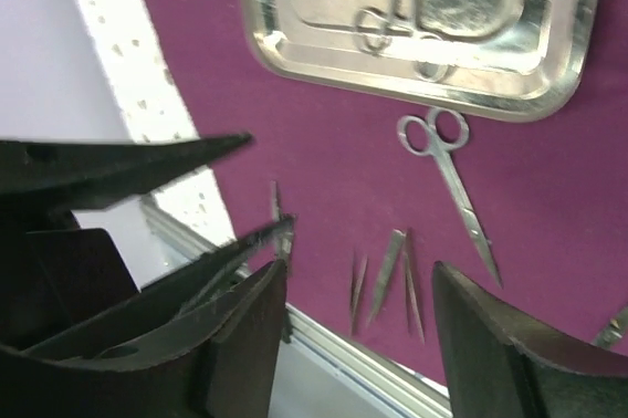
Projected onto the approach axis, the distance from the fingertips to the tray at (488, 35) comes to 5.2 inches.
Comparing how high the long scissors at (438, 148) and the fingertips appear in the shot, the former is higher.
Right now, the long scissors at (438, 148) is 6.0 inches from the gripper tips.
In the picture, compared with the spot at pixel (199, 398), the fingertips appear higher.
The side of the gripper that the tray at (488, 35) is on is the right.
